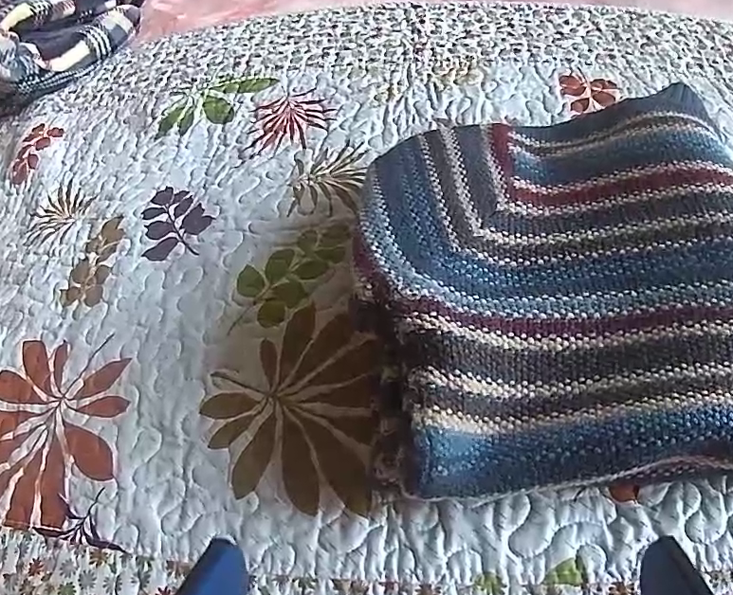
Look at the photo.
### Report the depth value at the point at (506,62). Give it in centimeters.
55.3

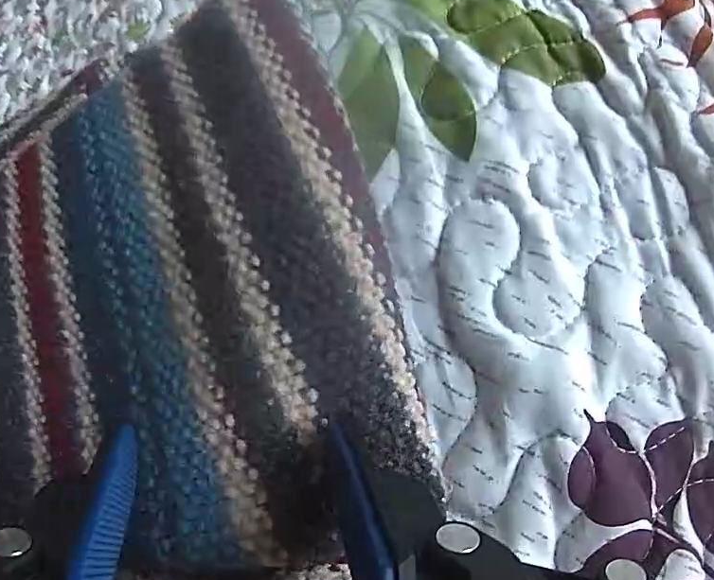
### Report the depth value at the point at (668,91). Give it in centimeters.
14.5

